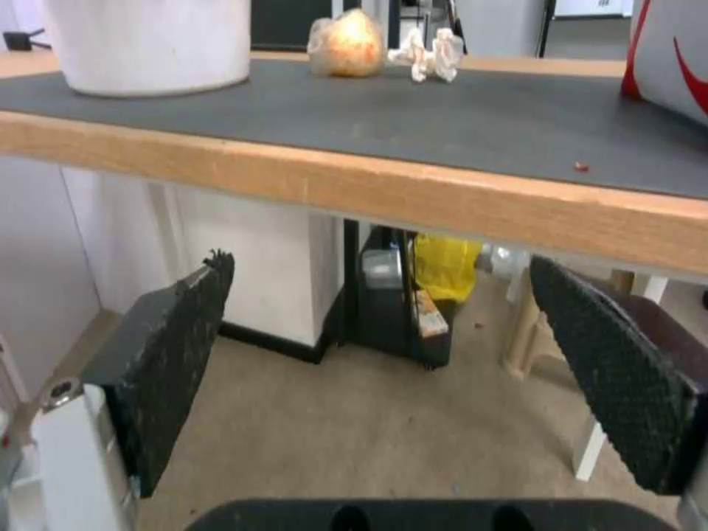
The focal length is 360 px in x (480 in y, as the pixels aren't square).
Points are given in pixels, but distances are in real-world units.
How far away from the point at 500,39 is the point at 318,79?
2.695 meters

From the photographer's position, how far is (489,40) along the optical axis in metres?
2.682

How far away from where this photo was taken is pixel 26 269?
114.6 centimetres

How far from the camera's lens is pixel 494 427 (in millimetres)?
1092

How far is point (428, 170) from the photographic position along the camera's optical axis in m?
0.214

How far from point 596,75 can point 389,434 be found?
851 mm

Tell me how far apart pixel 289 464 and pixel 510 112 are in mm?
925

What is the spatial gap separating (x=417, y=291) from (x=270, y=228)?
567 millimetres

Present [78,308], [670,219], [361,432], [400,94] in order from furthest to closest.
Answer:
[78,308], [361,432], [400,94], [670,219]

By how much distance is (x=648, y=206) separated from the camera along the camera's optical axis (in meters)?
0.174

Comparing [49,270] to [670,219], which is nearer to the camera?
[670,219]

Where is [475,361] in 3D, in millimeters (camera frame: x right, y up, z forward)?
(435, -261, 1283)

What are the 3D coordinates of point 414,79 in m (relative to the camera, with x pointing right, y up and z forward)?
(0.076, 0.174, 0.447)

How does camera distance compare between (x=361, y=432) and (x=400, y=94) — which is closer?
(x=400, y=94)

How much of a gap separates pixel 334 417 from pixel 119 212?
0.933 m

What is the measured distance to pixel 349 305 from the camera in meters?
1.364

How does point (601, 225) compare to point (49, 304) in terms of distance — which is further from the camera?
point (49, 304)

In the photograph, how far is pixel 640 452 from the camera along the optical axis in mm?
76

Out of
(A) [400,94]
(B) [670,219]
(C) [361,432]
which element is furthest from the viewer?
(C) [361,432]

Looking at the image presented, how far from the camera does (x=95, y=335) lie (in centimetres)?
138.2

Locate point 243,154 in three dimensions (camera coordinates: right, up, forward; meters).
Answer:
(-0.078, 0.058, 0.251)

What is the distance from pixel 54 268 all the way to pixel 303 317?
0.887 metres

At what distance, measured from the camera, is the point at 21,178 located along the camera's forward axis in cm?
112.6
